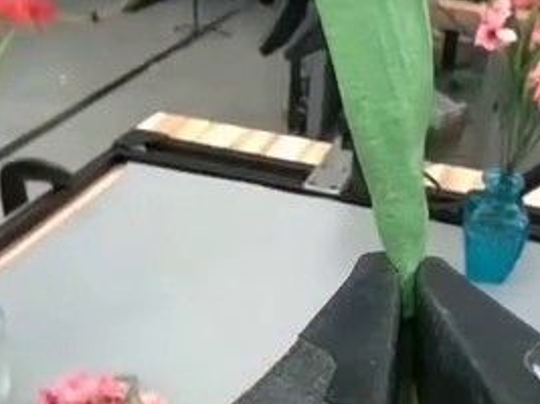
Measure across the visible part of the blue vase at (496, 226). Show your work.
Actual size: about 7.0 cm
Edges: (464, 226), (528, 226)
Apparent size = 528 - 464 = 64 px
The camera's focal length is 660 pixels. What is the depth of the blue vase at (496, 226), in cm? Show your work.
Depth = focal length * actual size / apparent size = 660 * 7.0 / 64 = 72.2 cm
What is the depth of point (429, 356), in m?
0.09
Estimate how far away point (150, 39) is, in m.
4.21
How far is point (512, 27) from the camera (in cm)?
54.1
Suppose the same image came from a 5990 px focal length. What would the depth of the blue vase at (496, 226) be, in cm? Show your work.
Depth = focal length * actual size / apparent size = 5990 * 7.0 / 64 = 655.2 cm
